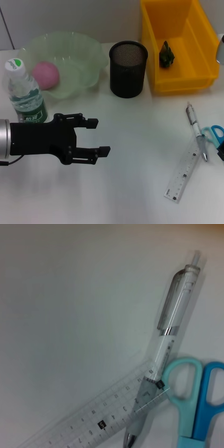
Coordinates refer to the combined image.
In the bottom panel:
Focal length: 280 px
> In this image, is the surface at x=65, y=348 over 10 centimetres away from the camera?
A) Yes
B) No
A) Yes
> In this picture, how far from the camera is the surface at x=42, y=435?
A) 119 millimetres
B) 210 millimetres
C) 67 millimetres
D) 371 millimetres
B) 210 millimetres
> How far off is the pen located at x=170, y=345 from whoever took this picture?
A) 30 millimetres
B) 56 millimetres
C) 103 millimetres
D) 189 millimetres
D) 189 millimetres
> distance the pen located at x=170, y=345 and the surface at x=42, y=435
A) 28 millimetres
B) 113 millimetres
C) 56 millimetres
B) 113 millimetres
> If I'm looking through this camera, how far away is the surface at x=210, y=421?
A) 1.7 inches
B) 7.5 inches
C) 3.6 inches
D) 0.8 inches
B) 7.5 inches
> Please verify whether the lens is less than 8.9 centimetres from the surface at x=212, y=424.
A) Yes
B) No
B) No
